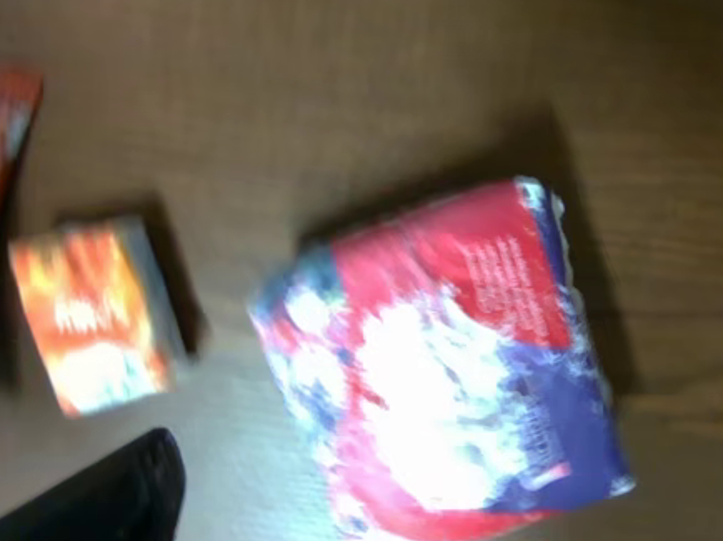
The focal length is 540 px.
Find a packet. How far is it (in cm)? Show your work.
Position in the image: (418, 318)
Endpoints: (392, 220), (499, 533)
Span in pixels = sqrt((499 - 392)**2 + (533 - 220)**2) = 331 px
Physical span ~ 13.0 cm
Depth = focal length * physical span / span in pixels = 540 * 13.0 / 331 = 21.2 cm
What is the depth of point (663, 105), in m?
0.245
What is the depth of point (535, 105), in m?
0.245
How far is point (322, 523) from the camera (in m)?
0.273
